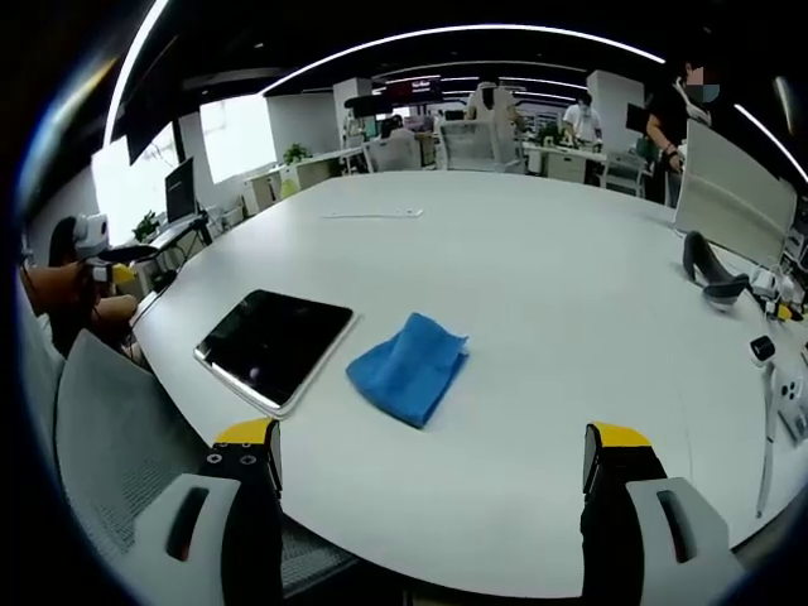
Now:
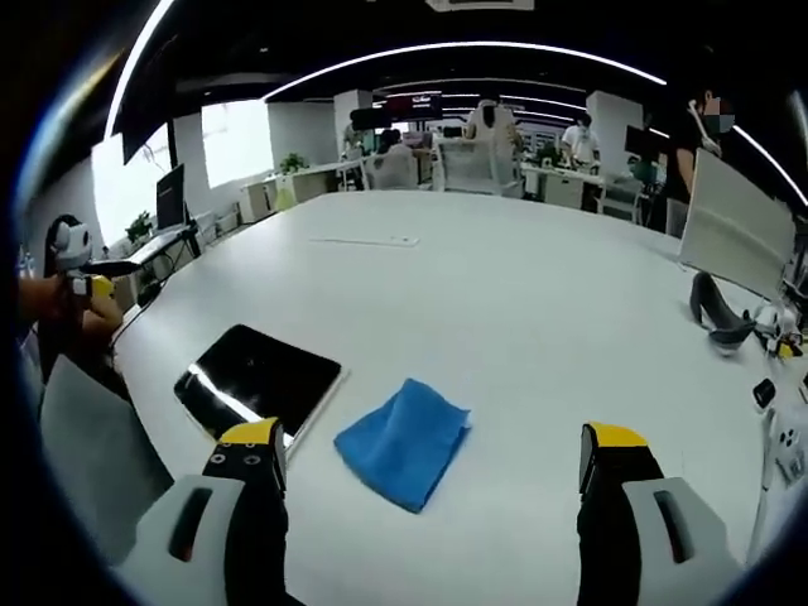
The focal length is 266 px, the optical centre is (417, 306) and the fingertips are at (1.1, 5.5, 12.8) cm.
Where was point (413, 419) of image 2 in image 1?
[416, 345]
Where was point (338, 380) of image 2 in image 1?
[350, 324]
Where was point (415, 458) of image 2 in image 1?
[418, 380]
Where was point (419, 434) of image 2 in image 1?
[422, 359]
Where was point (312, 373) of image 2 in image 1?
[326, 320]
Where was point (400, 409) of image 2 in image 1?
[405, 338]
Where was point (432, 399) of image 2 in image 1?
[434, 329]
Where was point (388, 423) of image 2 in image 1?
[394, 350]
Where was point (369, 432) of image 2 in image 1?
[377, 359]
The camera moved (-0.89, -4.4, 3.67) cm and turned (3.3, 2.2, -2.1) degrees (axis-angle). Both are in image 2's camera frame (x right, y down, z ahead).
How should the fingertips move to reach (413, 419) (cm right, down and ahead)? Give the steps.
In image 1: (416, 345)
Lens distortion: too large to triangulate
Estimated depth ≈ 21.0 cm
Right of the camera ≈ -0.3 cm
Down from the camera ≈ 9.5 cm
Offset = (right, down, depth) - fingertips = (-0.3, 9.5, 21.0) - (1.1, 5.5, 12.8) = (-1.4, 4.0, 8.2) cm
Between the fingers? no
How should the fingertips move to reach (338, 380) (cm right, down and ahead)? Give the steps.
In image 1: (350, 324)
Lens distortion: too large to triangulate
Estimated depth ≈ 26.7 cm
Right of the camera ≈ -8.3 cm
Down from the camera ≈ 7.9 cm
Offset = (right, down, depth) - fingertips = (-8.3, 7.9, 26.7) - (1.1, 5.5, 12.8) = (-9.4, 2.4, 13.9) cm
Between the fingers? no
